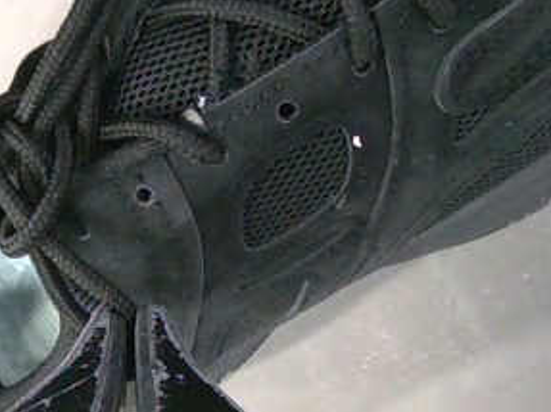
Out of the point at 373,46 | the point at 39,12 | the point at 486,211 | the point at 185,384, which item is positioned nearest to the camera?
the point at 185,384

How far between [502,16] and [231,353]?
113mm

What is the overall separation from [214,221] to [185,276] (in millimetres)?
16

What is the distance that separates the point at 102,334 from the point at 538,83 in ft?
0.31

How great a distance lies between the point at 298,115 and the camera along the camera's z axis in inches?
5.51

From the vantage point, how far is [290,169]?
14.7cm

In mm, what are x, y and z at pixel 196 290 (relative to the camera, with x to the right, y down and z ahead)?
(-17, 18, 160)

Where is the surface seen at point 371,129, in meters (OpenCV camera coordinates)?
(0.017, -0.014, 0.146)

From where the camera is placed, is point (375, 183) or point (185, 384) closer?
point (185, 384)

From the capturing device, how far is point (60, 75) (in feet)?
0.44

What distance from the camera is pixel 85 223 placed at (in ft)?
0.47

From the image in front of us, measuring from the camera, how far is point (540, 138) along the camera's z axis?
0.536ft

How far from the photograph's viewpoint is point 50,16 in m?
0.28

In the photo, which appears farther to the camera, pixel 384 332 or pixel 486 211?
pixel 384 332

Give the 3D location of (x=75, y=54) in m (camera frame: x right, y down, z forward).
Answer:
(-0.037, -0.028, 0.134)

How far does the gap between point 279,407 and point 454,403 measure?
0.197 feet

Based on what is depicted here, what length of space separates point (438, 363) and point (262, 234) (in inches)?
3.76

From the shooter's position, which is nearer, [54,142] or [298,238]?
[54,142]

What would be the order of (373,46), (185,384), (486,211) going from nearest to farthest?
(185,384)
(373,46)
(486,211)

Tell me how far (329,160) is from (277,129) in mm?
14

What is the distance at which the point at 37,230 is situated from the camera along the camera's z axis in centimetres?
13.1

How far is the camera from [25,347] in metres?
0.24

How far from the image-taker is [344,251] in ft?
0.56
